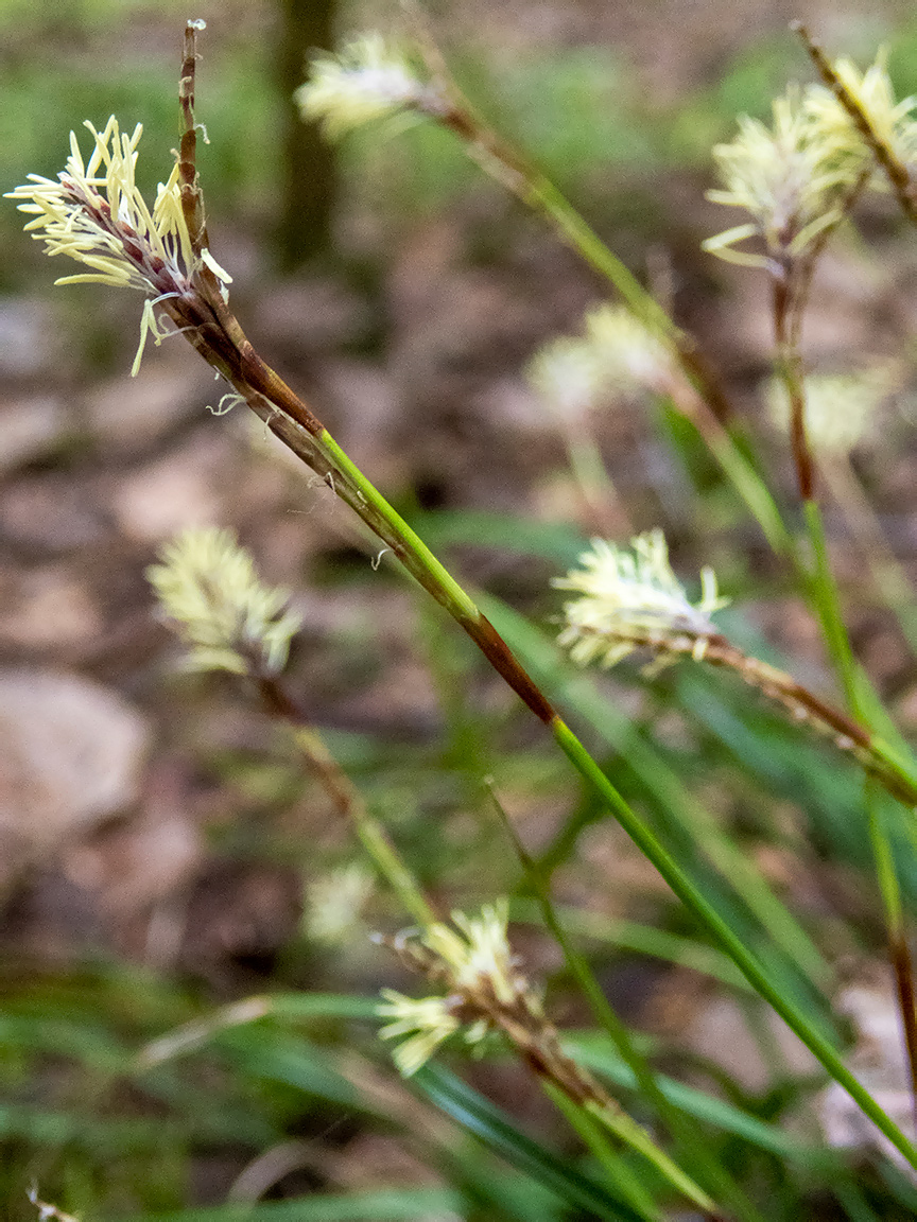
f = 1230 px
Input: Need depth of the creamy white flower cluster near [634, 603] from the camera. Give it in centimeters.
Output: 10.5 cm.
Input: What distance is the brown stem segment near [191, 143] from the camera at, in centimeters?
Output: 7.3 cm.
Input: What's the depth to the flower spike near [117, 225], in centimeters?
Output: 7.9 cm.
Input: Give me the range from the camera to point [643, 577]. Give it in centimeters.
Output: 10.8 cm.
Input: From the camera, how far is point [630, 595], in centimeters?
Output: 10.6 cm.
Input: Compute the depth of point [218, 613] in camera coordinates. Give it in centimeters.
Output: 12.1 cm.
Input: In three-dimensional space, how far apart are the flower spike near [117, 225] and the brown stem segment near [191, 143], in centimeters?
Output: 0.9 cm.
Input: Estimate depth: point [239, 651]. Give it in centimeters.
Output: 12.3 cm.
